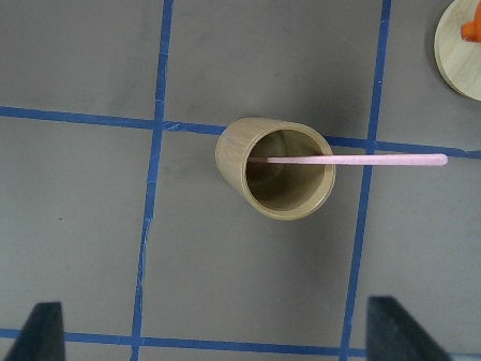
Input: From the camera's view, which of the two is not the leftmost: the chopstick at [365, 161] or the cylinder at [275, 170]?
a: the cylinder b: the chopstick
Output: b
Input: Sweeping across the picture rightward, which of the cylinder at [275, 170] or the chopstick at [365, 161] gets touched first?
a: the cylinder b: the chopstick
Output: a
